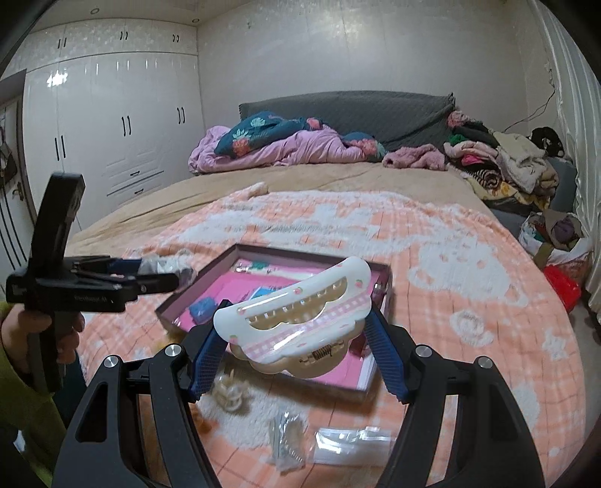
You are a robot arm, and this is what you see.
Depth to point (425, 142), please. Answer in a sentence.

I'd estimate 160.8 cm.

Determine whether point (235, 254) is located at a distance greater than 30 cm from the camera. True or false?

true

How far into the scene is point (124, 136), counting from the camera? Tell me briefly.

Close to 163.1 cm.

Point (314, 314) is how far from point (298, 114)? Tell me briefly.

Around 229.4 cm, point to point.

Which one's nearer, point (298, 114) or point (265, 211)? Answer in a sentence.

Point (265, 211) is nearer the lens.

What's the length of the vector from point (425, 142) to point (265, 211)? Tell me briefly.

Somewhere around 168.2 cm.

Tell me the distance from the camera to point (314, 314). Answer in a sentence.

It's roughly 9.6 cm from the lens.

